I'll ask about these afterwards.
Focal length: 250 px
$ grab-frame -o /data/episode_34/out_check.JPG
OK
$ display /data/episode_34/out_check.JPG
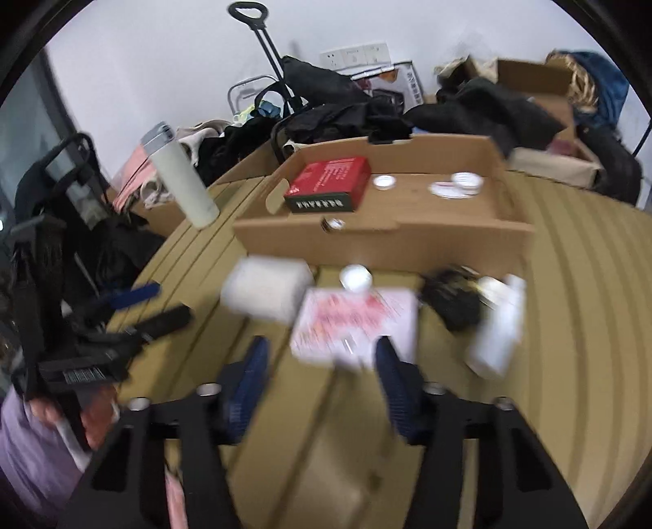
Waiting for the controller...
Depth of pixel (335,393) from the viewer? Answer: 18.9 cm, roughly.
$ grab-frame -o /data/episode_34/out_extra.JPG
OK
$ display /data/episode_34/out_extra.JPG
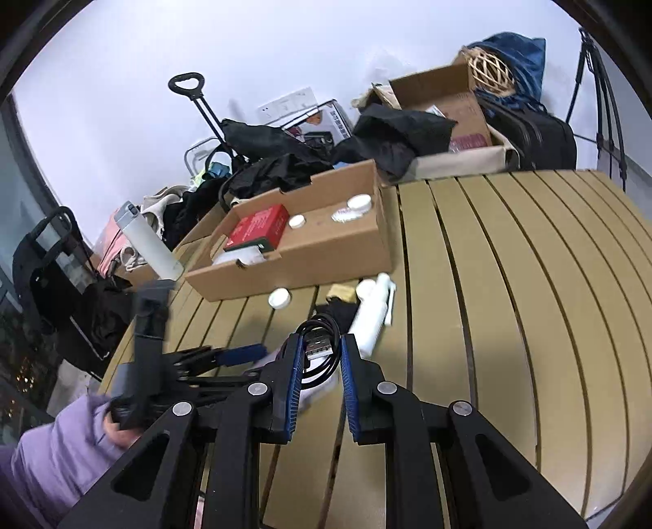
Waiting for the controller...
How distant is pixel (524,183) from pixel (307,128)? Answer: They're about 73.5 cm apart.
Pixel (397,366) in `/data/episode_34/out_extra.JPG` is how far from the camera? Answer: That's 21.5 cm.
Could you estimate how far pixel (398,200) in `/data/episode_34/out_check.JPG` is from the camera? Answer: It's 31.5 cm away.
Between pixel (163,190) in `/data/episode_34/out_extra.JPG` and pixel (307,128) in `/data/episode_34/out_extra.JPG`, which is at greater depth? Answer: The more distant is pixel (163,190) in `/data/episode_34/out_extra.JPG`.
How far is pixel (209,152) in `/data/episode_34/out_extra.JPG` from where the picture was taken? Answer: That's 100.4 cm.
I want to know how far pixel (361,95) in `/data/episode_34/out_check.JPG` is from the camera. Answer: It's roughly 58.5 cm from the lens.
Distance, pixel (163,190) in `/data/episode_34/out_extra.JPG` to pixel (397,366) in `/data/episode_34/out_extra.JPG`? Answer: Approximately 149.7 cm.
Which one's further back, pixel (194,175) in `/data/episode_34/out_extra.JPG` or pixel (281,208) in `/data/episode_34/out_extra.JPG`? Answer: Pixel (194,175) in `/data/episode_34/out_extra.JPG` is the more distant one.
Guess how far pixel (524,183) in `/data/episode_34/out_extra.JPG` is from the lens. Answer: Its depth is about 30.7 cm.
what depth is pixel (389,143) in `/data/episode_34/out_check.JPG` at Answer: About 33.2 cm from the camera.
